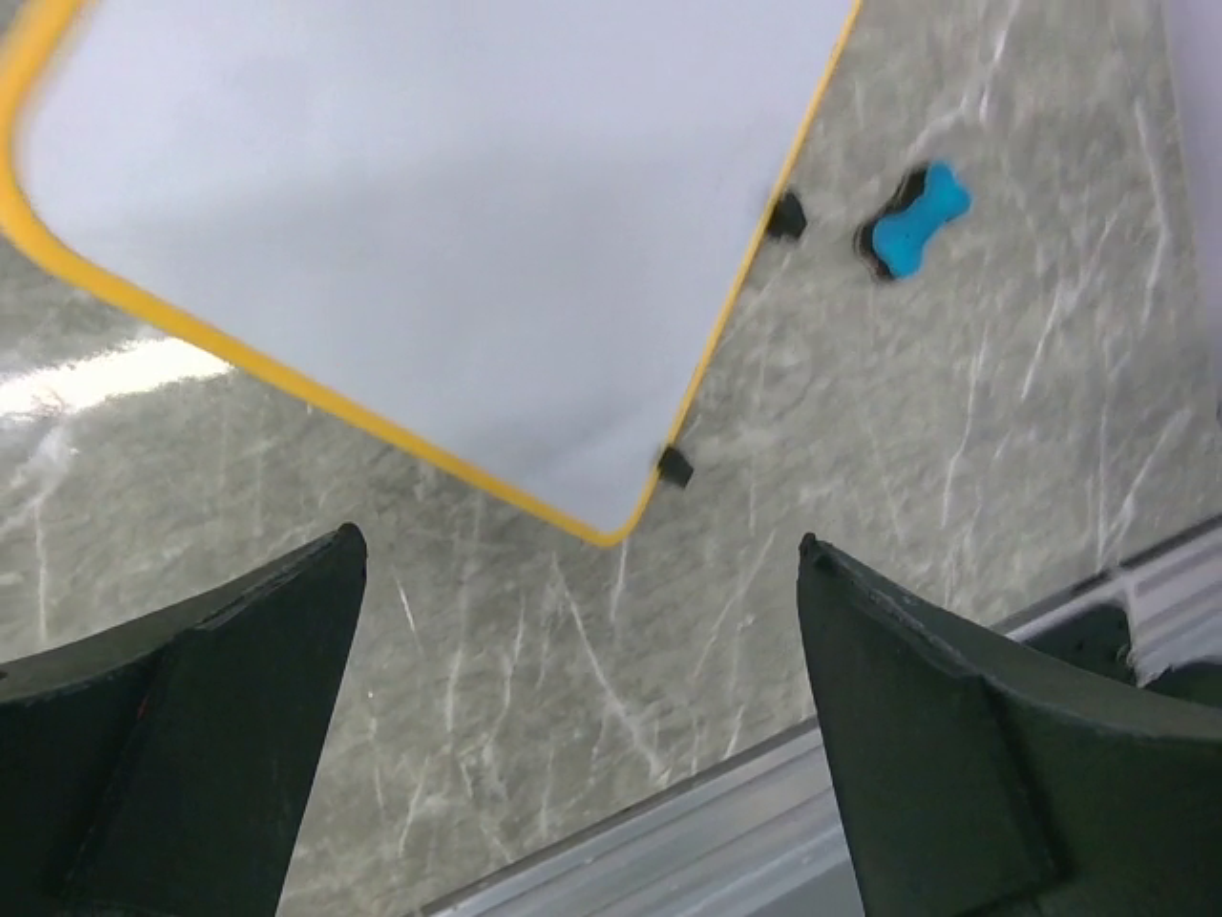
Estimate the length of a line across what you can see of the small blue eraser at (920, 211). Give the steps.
Actual span ≈ 7.4 cm
Edge pixels: (872, 266), (954, 173)
Span in the image = √((954 − 872)² + (266 − 173)²) = 124 px
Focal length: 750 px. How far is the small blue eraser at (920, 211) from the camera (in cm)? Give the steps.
Depth = focal length × actual span / span in the image = 750 × 7.4 / 124 = 44.8 cm
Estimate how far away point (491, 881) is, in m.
0.382
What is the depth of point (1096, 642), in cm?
51.5
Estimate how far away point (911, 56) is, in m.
0.442
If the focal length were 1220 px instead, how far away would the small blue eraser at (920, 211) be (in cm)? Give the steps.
Depth = focal length × actual span / span in the image = 1220 × 7.4 / 124 = 72.8 cm
